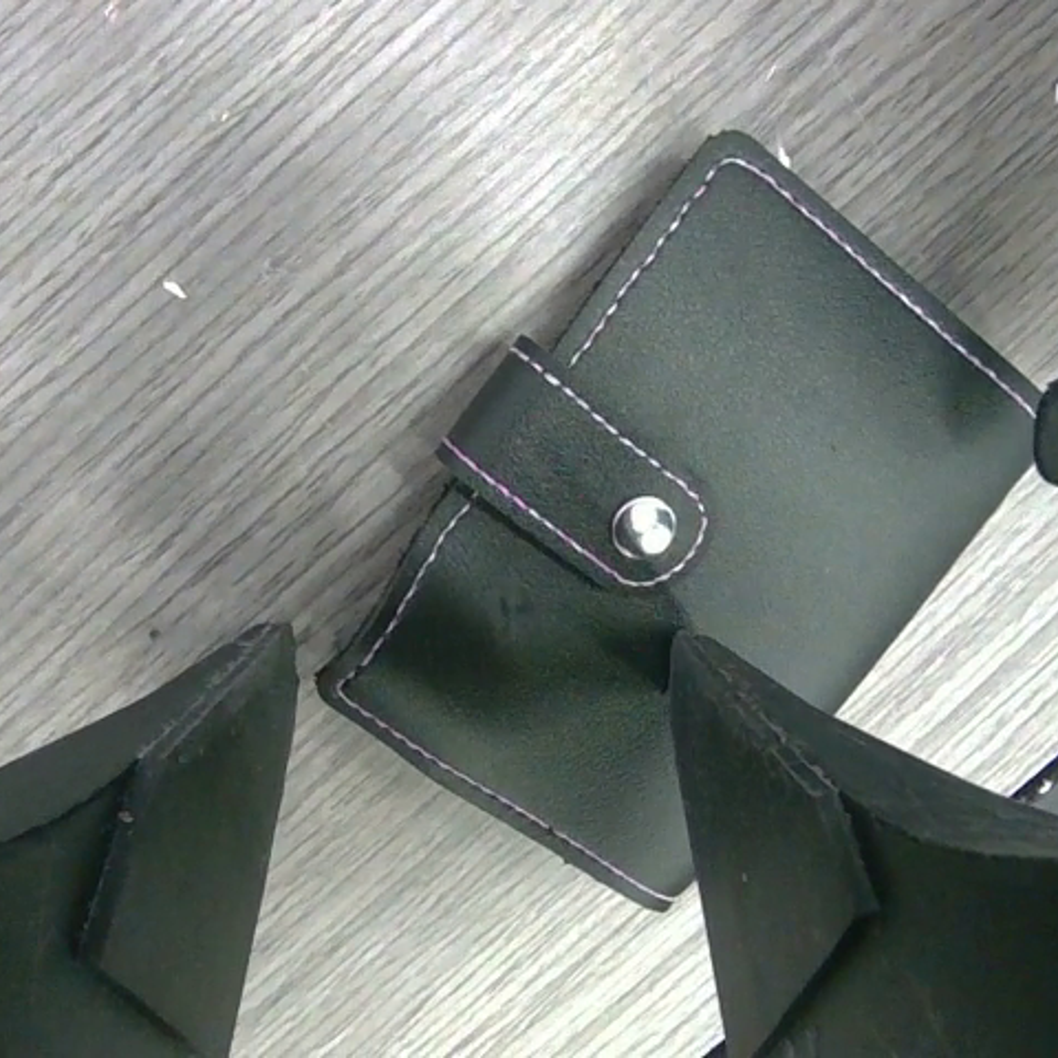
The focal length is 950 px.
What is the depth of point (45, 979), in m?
0.068
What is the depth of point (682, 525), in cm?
14.3
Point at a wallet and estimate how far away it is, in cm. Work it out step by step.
Pixel: (739, 463)
Edge pixels: (460, 792), (889, 262)
Apparent size = √((889 − 460)² + (792 − 262)²) = 682 px
Real size ≈ 10.4 cm
Depth = focal length × real size / apparent size = 950 × 10.4 / 682 = 14.5 cm
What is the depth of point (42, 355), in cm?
13.6
